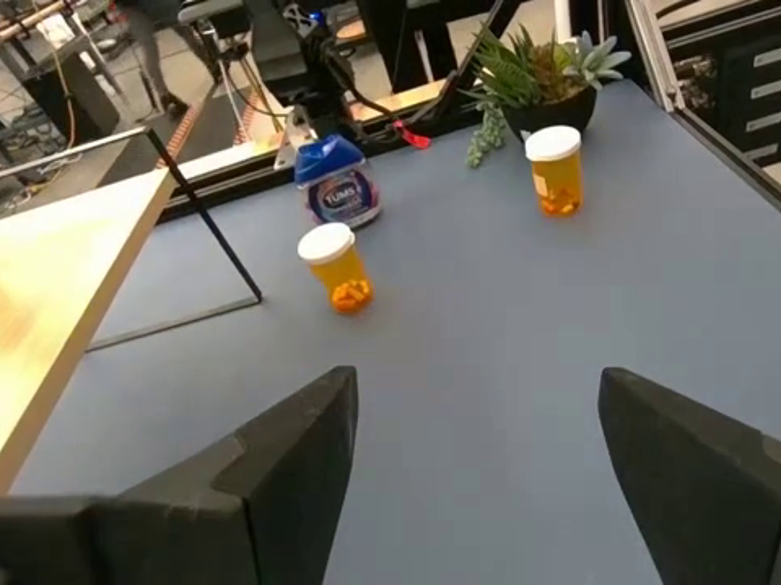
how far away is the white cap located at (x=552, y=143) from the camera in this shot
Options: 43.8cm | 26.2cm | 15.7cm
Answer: 43.8cm
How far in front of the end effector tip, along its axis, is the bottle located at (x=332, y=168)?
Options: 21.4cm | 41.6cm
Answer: 41.6cm
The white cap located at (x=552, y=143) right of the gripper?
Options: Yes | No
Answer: Yes
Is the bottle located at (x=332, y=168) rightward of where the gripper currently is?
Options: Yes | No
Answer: No
